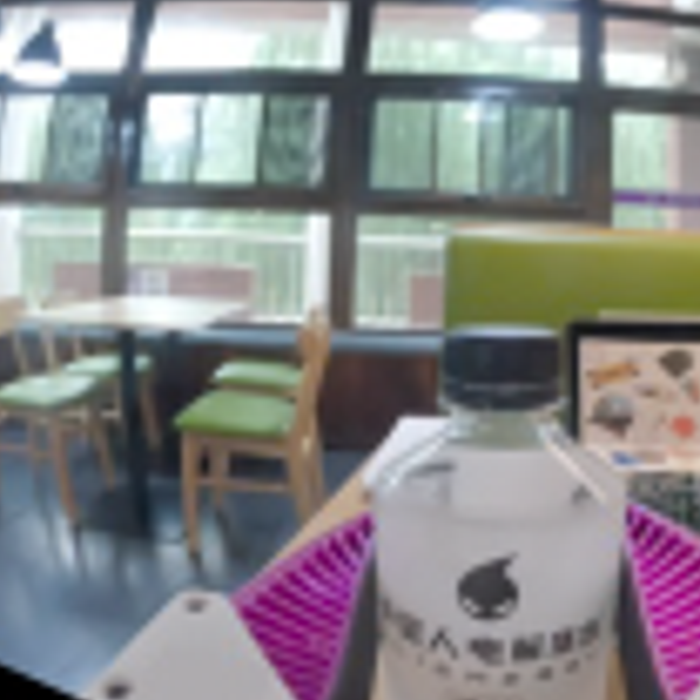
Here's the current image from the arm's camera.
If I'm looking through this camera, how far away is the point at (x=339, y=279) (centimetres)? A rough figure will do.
Approximately 325 centimetres.
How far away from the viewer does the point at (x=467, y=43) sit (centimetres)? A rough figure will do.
Approximately 292 centimetres.
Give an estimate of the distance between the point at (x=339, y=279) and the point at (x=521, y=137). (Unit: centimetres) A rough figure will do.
Approximately 127 centimetres.
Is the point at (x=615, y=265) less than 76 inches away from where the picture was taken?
Yes.
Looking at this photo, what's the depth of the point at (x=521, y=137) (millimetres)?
Approximately 2965 millimetres.
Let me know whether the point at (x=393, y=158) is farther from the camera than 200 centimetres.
Yes.
